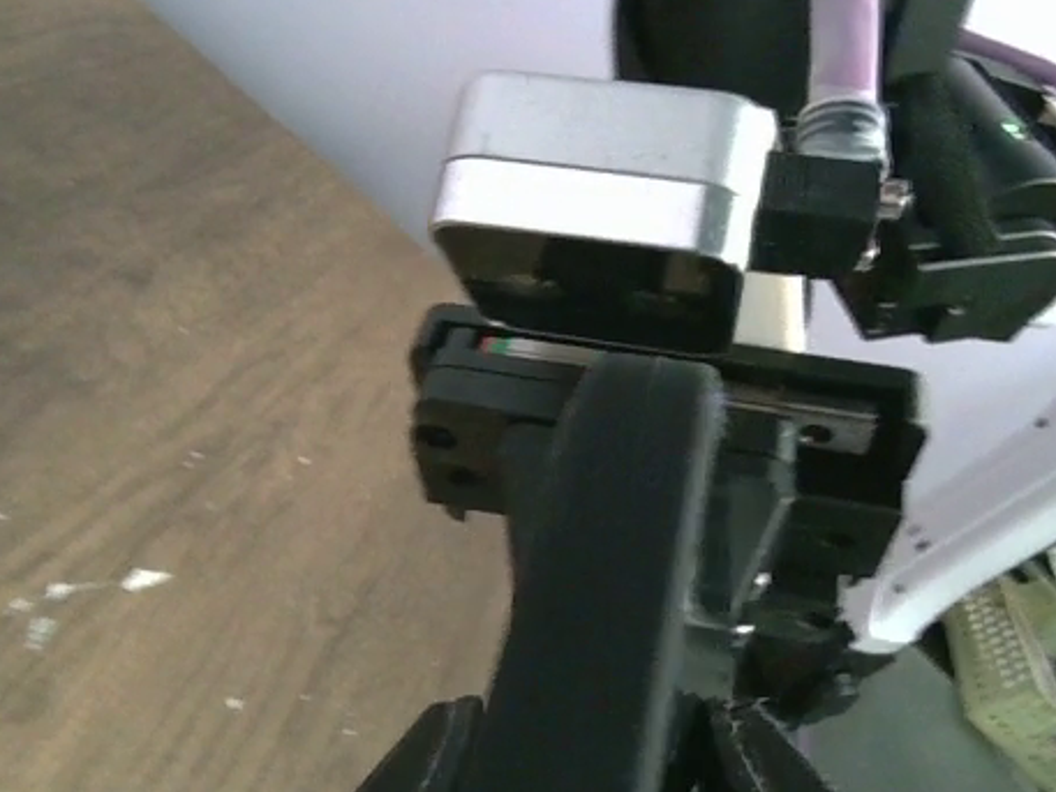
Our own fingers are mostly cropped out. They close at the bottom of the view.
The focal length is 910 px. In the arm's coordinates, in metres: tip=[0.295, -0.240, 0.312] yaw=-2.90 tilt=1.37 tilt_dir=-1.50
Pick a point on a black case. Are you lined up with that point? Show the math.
Black case: at (599, 559)
Going straight down, the gripper lands: below the image
Error right in the image ~ -0.020 m
Error up in the image ~ -0.001 m
Image right, in the arm's axes = (cos(yaw), sin(yaw)) = (cos(-2.90), sin(-2.90)) = (-0.971, -0.239)
Image up, in the arm's axes = (-sin(yaw), cos(yaw)) = (0.239, -0.971)
Move = error right * image right + error up * image up = -0.020 * (-0.971, -0.239) + (-0.001) * (0.239, -0.971) = (0.019, 0.006) m
New position = tip + move = (0.295, -0.240) + (0.019, 0.006) = (0.314, -0.234) m
Distance to move = sqrt(0.019**2 + 0.006**2) = 0.01992 m
Lined up (within 0.02 m)? 0.01992 < 0.02, so yes
